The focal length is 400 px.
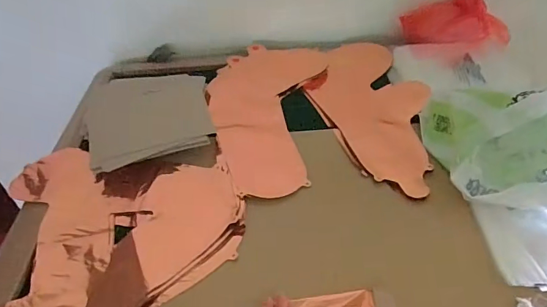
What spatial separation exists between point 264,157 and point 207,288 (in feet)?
0.79

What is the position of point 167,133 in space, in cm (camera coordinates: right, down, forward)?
(-18.7, -3.6, 70.8)

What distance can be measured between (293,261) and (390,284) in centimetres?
13.3

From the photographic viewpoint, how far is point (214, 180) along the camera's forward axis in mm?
636

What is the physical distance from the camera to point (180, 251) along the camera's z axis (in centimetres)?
54.8

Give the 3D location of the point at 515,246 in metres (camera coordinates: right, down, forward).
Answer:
(0.324, 0.125, 0.535)

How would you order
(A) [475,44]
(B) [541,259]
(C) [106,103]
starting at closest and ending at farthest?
(B) [541,259], (C) [106,103], (A) [475,44]

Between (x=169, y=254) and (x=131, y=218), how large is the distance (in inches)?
3.83

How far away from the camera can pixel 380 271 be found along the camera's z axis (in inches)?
21.63

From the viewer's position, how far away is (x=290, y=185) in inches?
24.82

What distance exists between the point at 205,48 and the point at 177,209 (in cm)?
50.2

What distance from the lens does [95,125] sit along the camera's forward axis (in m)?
0.70

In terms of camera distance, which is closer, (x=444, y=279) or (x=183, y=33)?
(x=444, y=279)

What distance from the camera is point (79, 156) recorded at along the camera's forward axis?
71.4 centimetres

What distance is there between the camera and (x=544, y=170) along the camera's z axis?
602 mm

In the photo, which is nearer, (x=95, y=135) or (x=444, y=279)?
(x=444, y=279)

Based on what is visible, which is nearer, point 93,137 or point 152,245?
point 152,245

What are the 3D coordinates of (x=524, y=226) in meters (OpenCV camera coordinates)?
(0.349, 0.102, 0.555)

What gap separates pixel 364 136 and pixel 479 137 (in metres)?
0.19

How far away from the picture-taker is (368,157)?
663 millimetres

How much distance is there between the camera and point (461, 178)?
1.944 ft

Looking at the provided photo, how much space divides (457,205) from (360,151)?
0.17 metres

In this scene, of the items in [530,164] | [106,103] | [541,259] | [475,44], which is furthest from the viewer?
[475,44]
